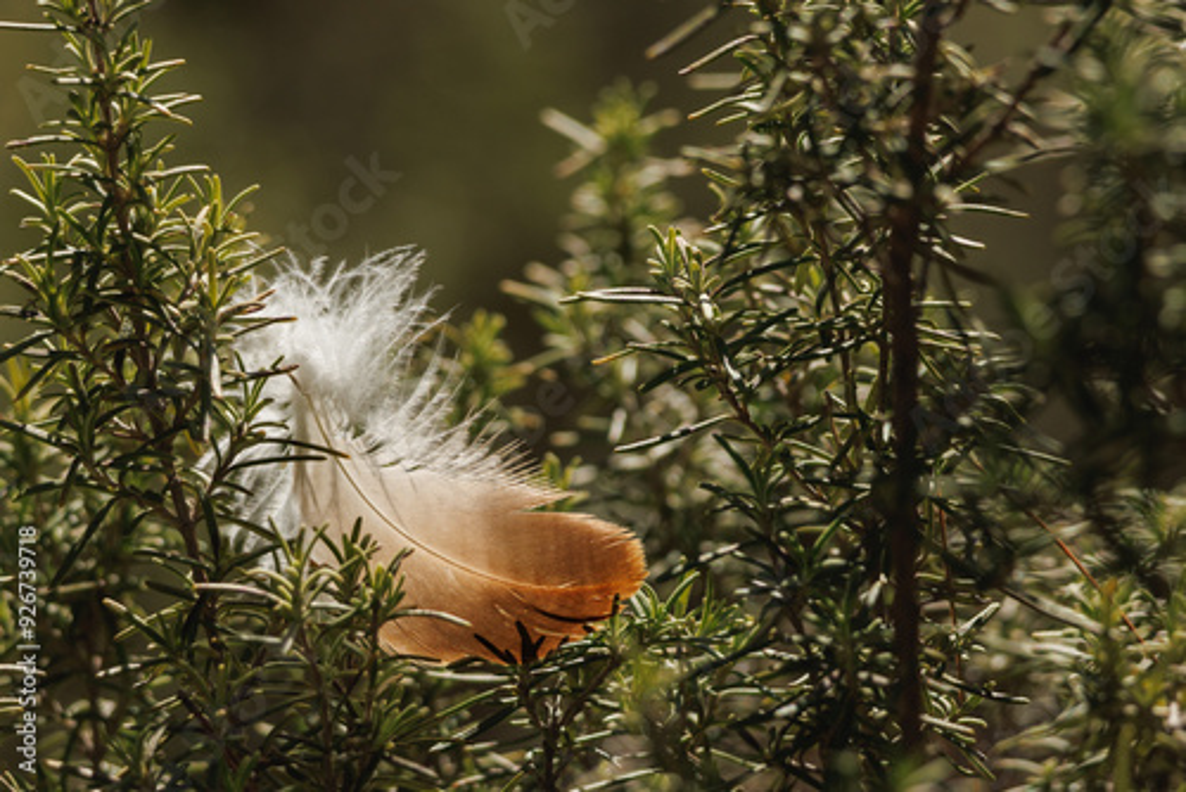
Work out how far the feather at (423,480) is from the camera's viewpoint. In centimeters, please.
24.6 centimeters.
